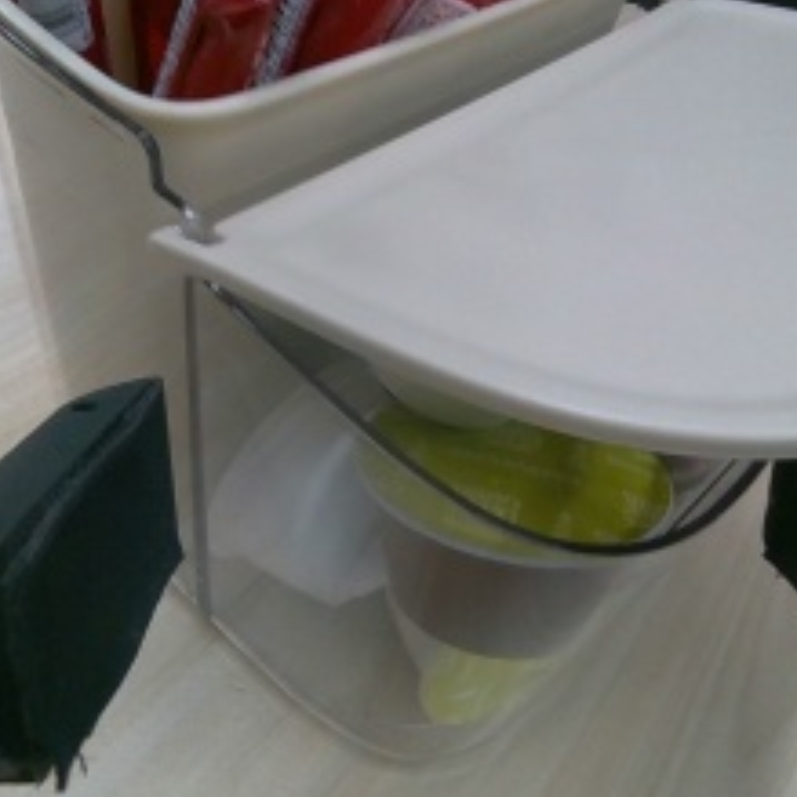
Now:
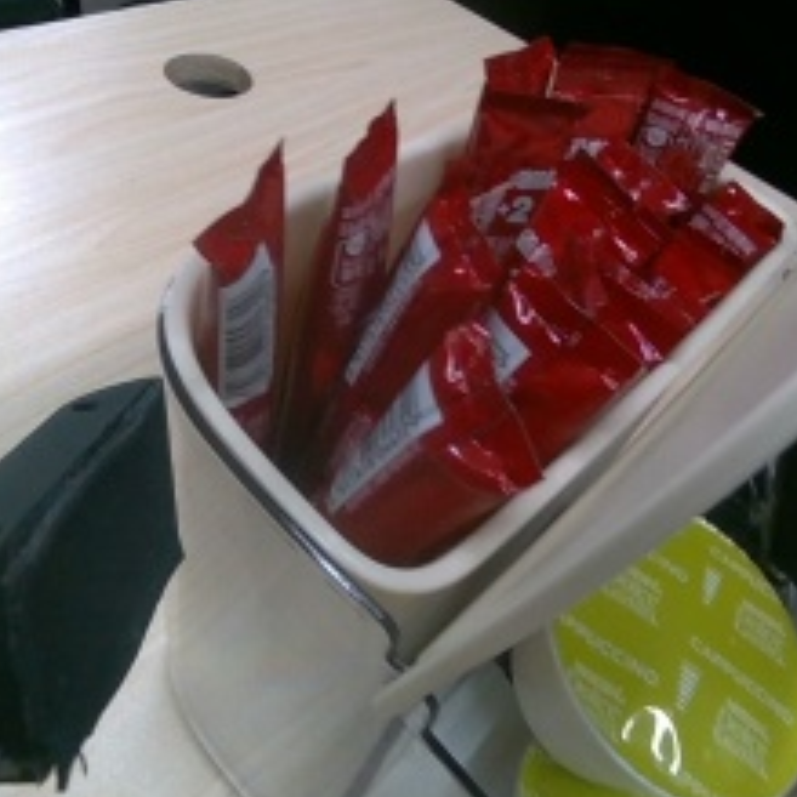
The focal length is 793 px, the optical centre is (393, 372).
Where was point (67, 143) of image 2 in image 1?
out of view
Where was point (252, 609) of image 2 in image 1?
[70, 242]
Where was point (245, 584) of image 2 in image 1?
[57, 210]
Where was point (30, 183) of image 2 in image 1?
out of view
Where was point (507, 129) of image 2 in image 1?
out of view
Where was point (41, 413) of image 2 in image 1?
out of view
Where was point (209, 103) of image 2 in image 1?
out of view
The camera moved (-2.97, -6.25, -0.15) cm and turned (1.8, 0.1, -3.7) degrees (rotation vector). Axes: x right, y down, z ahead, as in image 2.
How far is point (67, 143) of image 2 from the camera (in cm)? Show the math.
Same point in image 1: out of view, so can't triangulate
Depth ≈ 37.8 cm
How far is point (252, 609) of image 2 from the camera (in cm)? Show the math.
Same point in image 1: (70, 242)
Lens distortion: small
With the camera's turn undone = (70, 242) rotated by (-1.8, -0.1, 3.7) degrees = (78, 247)
Parallax in y = 247 - 609 = -362 px
Pixels from centre = 247 - 372 = -125 px
Depth = (focal length · move down - pixels from centre · move ahead) / parallax = (793 · (-6.25) - (-125) · (-0.15)) / (-362) = (-4956.25 - 18.75) / (-362) = -4975 / (-362) = 13.7 cm
